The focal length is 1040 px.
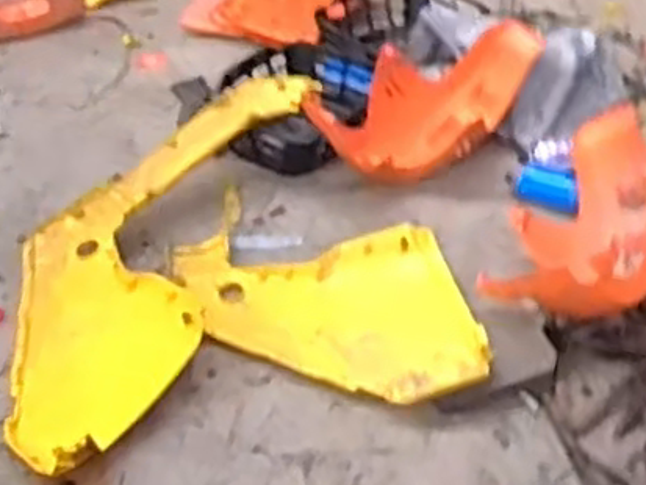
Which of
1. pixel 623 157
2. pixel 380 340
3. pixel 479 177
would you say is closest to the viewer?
pixel 380 340

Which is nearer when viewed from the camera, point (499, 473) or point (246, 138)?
point (499, 473)

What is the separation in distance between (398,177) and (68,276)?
0.608 m

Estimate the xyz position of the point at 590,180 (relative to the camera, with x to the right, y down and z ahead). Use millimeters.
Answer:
(439, -102, 1751)

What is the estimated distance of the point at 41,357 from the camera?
1489 millimetres

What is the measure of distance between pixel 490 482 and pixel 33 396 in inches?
24.91

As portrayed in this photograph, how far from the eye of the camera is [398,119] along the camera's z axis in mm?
1920

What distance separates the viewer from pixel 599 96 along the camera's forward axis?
1.958m

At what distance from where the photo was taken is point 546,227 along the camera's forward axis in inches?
66.49

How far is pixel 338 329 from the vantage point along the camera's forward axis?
1.541 meters

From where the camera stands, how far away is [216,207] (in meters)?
1.852

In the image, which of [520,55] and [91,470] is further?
[520,55]

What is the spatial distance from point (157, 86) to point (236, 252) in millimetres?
682

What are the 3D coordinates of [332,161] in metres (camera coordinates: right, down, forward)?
(0.015, -0.146, 1.897)

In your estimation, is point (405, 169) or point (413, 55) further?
point (413, 55)

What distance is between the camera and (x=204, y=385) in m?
1.486

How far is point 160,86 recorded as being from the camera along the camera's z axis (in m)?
2.236

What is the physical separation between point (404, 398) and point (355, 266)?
248mm

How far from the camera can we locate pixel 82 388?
143.9cm

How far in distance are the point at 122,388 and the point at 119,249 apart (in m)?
0.322

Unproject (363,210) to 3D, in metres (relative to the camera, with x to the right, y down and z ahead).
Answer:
(0.069, -0.056, 1.820)

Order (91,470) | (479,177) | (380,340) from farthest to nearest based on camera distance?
(479,177) > (380,340) > (91,470)

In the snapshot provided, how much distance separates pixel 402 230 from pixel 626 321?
36.4cm
